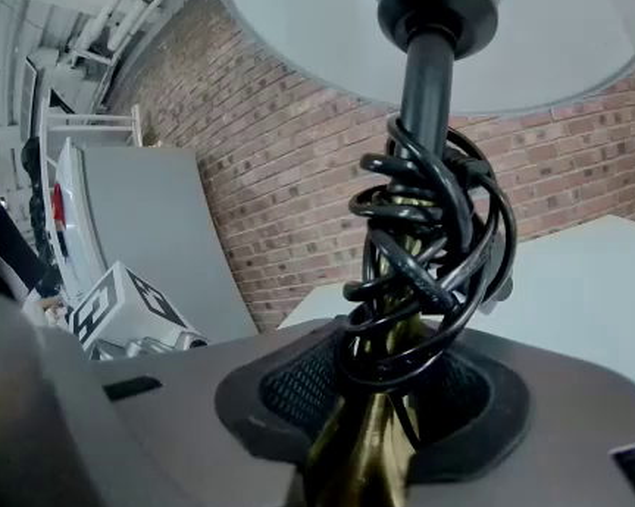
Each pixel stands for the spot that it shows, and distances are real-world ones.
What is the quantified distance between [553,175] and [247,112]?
121.9 cm

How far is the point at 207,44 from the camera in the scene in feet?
2.743

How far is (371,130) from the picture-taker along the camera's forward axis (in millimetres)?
657

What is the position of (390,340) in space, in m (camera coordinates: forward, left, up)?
(0.085, -0.027, -0.035)

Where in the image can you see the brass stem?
(360, 463)

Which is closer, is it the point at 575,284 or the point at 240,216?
the point at 575,284

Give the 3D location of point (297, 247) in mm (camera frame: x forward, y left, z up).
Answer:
(960, 84, 24)

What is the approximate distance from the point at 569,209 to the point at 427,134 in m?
0.877

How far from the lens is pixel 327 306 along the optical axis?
78.9 cm

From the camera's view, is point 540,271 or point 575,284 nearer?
point 575,284

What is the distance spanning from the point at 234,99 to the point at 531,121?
3.922 ft

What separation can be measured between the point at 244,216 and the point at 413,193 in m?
1.048

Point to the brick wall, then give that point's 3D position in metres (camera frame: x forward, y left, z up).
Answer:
(284, 169), at (0.860, 0.142, 0.328)

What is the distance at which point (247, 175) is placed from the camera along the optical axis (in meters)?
0.954

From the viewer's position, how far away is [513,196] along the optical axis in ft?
1.705

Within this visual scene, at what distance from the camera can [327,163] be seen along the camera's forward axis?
771mm

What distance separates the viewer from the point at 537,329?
30.1 centimetres

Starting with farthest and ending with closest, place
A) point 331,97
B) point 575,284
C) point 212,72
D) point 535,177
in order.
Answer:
point 212,72 → point 331,97 → point 535,177 → point 575,284

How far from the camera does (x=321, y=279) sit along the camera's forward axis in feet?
3.166
